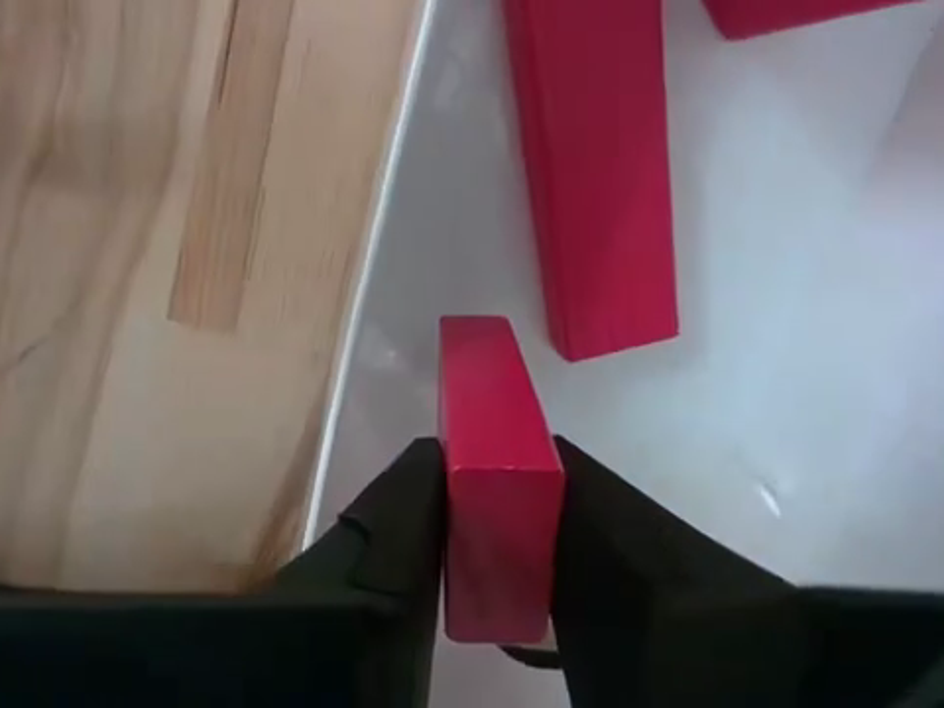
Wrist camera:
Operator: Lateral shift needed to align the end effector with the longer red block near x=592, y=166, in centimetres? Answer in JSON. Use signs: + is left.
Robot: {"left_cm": -2.5}
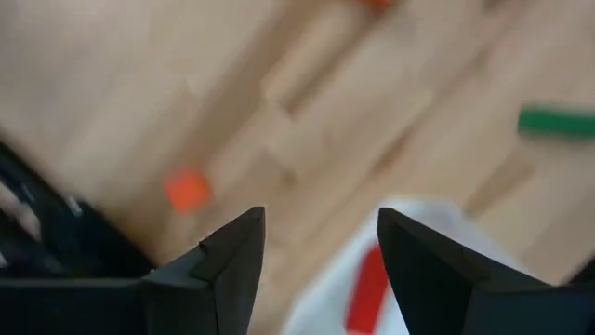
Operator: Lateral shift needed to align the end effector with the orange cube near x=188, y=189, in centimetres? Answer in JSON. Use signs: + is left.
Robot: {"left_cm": 12.6}
